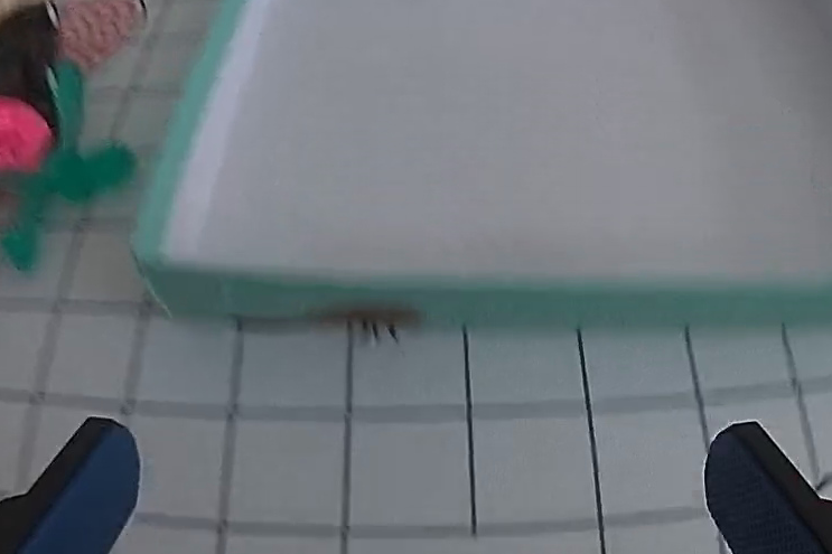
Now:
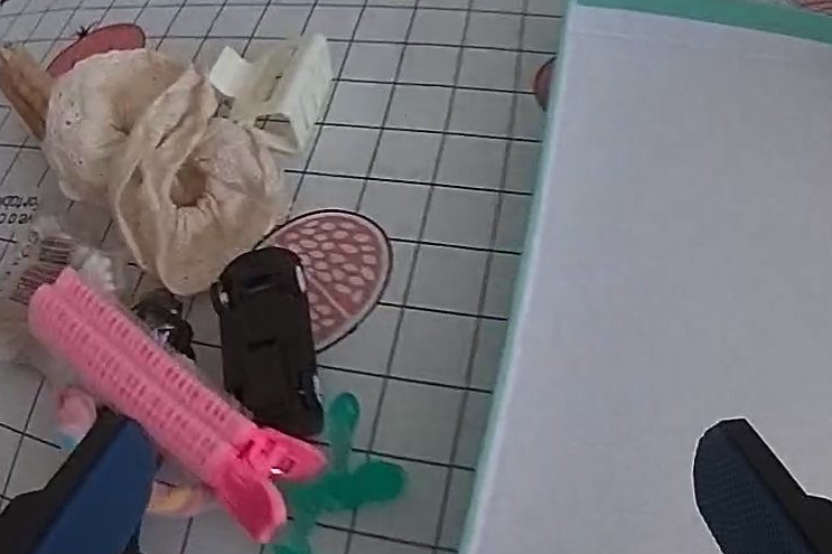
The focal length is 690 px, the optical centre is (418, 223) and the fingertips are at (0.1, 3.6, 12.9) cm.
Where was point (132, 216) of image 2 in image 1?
out of view
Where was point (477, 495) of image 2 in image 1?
[189, 128]
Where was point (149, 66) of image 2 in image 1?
out of view
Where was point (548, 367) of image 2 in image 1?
[281, 55]
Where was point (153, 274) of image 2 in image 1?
out of view
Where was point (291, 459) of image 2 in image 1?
[16, 129]
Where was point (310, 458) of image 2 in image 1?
[35, 127]
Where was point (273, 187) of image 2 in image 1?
out of view
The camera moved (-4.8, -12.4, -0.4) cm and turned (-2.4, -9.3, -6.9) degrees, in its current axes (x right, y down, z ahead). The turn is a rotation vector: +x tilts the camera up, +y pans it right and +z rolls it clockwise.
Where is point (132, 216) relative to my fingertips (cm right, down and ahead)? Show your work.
In image 1: out of view, so can't triangulate
Depth ≈ 25.5 cm
Right of the camera ≈ -11.2 cm
Down from the camera ≈ -0.3 cm
Offset = (right, down, depth) − fingertips = (-11.2, -0.3, 25.5) − (0.1, 3.6, 12.9) = (-11.3, -3.9, 12.6) cm
Would closing now pinch that exact spot? no
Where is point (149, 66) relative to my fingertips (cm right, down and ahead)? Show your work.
In image 1: out of view, so can't triangulate
Depth ≈ 29.8 cm
Right of the camera ≈ -12.5 cm
Down from the camera ≈ -7.3 cm
Offset = (right, down, depth) − fingertips = (-12.5, -7.3, 29.8) − (0.1, 3.6, 12.9) = (-12.6, -10.9, 16.9) cm
Would closing now pinch that exact spot? no
